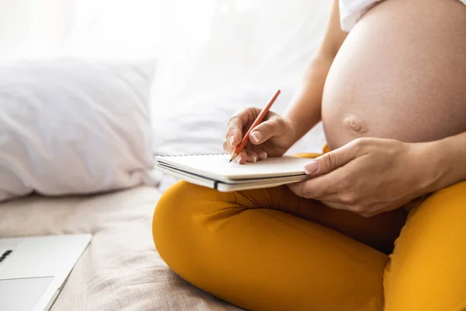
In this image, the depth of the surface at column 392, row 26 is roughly 105.5 cm.
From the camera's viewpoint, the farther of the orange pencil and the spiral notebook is the orange pencil.
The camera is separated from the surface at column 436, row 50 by 99.8 cm.
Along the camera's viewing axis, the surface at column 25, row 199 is 138.6 cm out.
